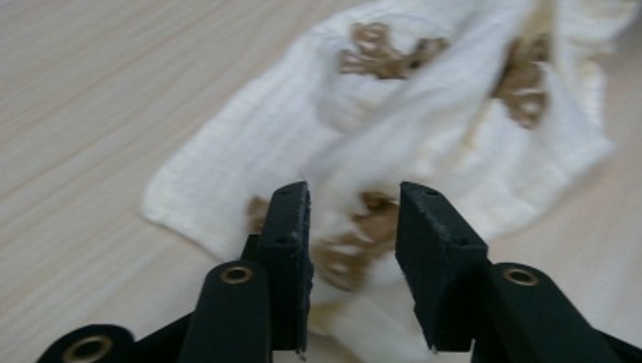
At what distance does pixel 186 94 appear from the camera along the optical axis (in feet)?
0.71

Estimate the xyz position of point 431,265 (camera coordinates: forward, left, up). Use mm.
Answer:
(81, -23, -18)

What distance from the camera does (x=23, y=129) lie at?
20.5 centimetres

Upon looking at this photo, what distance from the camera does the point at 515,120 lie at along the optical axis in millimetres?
191

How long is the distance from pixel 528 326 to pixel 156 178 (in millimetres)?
175

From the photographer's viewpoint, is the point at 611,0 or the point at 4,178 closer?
the point at 4,178

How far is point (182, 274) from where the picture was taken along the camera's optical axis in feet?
0.54

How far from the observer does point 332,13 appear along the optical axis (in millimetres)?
251

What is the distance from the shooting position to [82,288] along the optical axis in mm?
162

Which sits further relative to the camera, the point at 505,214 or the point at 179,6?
the point at 179,6

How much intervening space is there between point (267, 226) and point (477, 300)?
4.5cm

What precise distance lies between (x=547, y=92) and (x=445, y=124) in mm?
69

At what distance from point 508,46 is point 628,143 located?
8.0 centimetres

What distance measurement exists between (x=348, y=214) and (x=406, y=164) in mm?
34

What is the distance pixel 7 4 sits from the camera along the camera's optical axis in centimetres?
25.8

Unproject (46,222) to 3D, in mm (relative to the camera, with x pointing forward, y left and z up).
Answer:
(177, 128, -19)

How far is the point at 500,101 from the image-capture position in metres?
0.19

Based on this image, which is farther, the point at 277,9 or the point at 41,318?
the point at 277,9

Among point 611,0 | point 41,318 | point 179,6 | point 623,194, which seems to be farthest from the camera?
point 179,6

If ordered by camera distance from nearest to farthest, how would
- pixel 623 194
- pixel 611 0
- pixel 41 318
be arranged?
pixel 41 318, pixel 623 194, pixel 611 0

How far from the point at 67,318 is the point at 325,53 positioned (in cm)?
18.7

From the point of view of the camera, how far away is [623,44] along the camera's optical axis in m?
0.23

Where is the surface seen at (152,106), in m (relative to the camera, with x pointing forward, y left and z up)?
(0.212, 0.093, 0.041)
